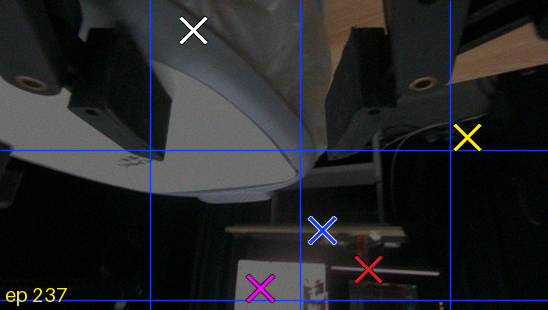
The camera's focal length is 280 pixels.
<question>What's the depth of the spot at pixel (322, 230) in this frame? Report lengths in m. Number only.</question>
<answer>1.46</answer>
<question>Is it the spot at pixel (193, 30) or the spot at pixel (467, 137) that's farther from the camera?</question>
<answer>spot at pixel (467, 137)</answer>
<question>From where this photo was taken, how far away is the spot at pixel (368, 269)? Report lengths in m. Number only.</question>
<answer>1.62</answer>
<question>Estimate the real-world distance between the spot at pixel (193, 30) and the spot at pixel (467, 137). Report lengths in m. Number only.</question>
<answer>2.18</answer>
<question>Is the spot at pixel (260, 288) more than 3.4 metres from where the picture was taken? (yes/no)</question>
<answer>No</answer>
